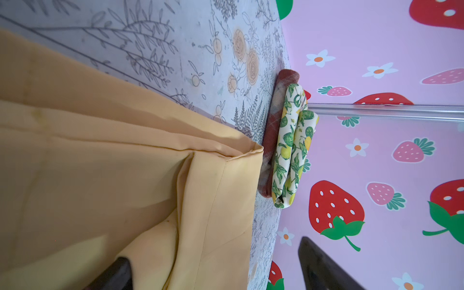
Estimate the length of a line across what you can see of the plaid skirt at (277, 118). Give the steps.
Real size ≈ 20.7 cm
Edges: (260, 193), (289, 69)
Size in pixels = √((289 − 260)² + (193 − 69)²) = 127 px
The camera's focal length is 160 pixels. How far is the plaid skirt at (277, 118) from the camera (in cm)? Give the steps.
Depth = focal length × real size / size in pixels = 160 × 20.7 / 127 = 26.1 cm
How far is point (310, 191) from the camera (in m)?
0.621
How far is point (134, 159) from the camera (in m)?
0.092
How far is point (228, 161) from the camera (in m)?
0.146
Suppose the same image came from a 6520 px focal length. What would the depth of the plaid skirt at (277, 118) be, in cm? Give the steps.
Depth = focal length × real size / size in pixels = 6520 × 20.7 / 127 = 1062.7 cm
